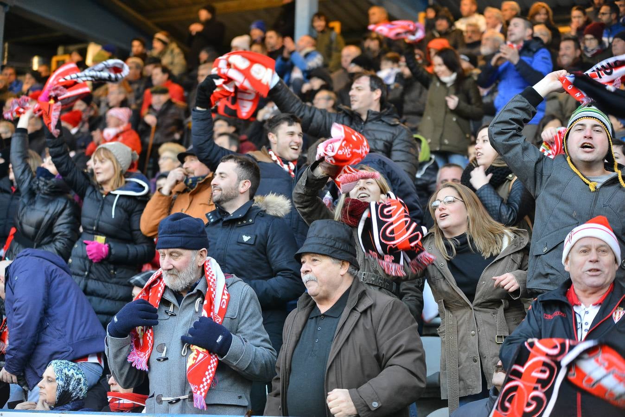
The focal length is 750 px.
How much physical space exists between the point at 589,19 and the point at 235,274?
7.59 meters

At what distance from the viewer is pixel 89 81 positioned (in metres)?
6.98

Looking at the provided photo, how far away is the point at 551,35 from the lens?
9.48 metres

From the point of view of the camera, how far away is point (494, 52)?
9375mm

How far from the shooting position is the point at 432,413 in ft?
16.3

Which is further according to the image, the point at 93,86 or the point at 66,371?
the point at 93,86

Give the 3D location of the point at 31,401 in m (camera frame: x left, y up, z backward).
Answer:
(1.77, -1.22, -4.74)

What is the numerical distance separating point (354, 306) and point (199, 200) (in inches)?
95.7

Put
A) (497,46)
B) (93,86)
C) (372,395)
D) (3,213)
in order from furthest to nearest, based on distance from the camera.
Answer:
(93,86) > (497,46) > (3,213) > (372,395)

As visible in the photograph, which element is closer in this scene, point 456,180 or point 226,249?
point 226,249

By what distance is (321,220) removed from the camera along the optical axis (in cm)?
388

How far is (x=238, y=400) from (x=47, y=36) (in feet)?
51.7

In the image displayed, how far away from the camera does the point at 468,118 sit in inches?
332

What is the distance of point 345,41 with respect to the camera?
649 inches

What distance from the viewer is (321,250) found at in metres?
3.75

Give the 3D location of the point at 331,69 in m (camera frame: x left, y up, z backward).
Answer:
(-0.29, 2.11, -11.45)

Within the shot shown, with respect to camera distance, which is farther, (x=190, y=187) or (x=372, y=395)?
(x=190, y=187)

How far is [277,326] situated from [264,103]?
205 inches

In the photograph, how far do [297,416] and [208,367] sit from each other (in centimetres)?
50

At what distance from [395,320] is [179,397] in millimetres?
1157

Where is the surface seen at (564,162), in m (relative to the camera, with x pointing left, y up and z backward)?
(-1.41, 0.26, -4.22)

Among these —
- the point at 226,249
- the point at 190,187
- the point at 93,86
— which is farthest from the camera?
the point at 93,86

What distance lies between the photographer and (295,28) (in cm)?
1231
